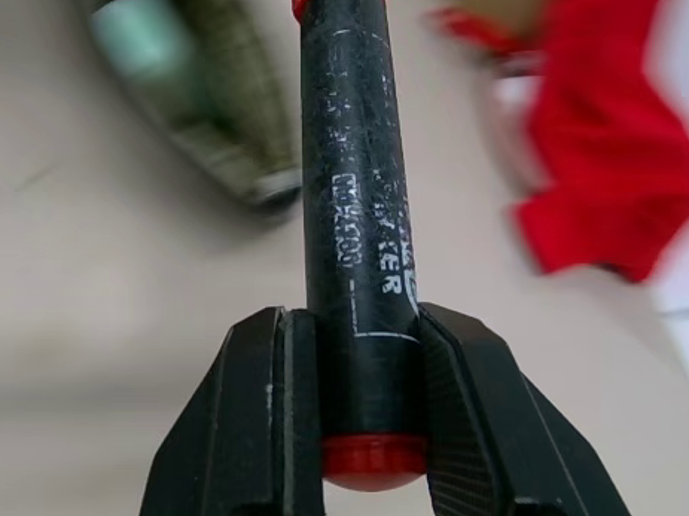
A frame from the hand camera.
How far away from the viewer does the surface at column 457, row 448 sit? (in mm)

69 mm.

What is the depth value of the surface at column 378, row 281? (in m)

0.091 m.

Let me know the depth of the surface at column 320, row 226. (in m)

0.097 m.

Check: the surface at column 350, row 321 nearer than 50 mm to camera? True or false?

False.

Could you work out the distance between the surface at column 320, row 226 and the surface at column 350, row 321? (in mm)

18 mm.

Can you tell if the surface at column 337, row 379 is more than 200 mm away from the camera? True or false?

False.

